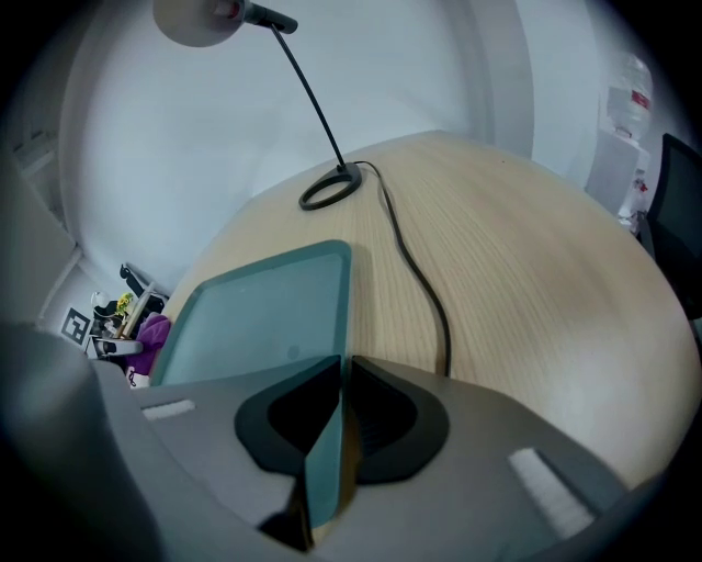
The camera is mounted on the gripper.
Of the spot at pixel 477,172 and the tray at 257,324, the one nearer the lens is the tray at 257,324.
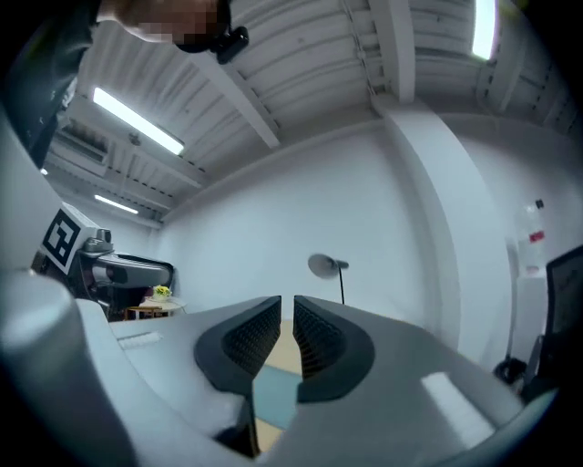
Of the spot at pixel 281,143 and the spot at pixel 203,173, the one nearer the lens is the spot at pixel 281,143.
